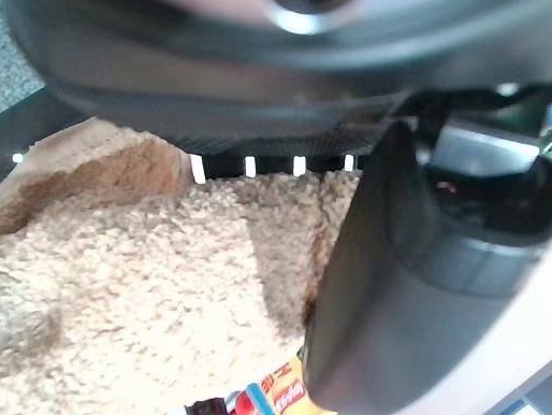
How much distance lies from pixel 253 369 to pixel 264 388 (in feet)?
1.155

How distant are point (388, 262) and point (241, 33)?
44mm

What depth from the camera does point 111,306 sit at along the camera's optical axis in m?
0.084

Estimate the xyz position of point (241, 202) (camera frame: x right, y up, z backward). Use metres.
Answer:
(-0.008, 0.001, -0.083)

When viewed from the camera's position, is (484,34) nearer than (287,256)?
Yes

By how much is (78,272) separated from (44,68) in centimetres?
5.0

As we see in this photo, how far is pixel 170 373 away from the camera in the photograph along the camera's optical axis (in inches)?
3.45

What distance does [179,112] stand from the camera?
2.34 inches

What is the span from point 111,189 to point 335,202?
60 mm

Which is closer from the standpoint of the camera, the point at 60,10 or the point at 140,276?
the point at 60,10

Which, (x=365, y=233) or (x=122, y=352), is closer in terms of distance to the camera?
(x=365, y=233)

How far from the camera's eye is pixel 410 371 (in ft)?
0.221

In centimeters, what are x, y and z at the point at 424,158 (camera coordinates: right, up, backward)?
(2.6, 0.8, -5.5)

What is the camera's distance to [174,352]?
87 millimetres

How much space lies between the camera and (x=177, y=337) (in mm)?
86

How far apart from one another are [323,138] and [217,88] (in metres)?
0.027

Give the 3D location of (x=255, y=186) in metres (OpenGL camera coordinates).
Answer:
(-0.005, 0.005, -0.084)

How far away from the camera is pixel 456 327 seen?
5.7cm

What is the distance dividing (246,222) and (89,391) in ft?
0.202

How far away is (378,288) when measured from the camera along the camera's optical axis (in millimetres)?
61

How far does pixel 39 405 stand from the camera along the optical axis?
8.7 centimetres
